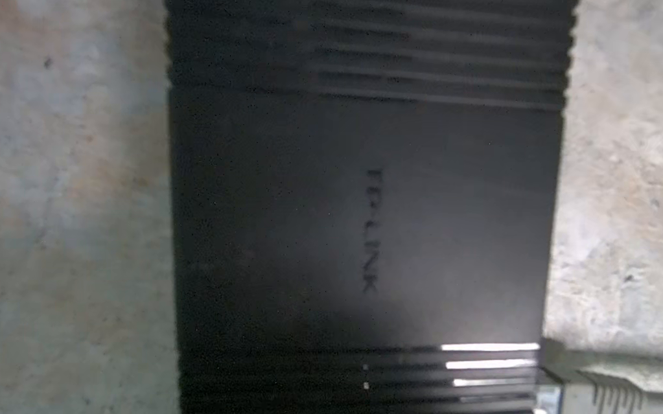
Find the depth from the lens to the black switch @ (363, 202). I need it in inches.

About 2.9 in.

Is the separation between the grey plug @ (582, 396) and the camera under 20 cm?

Yes.

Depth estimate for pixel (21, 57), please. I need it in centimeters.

About 8.8 cm.

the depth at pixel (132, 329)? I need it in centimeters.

About 9.3 cm.

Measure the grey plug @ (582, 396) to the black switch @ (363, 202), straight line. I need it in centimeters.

About 6.5 cm.

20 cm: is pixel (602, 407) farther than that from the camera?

No.

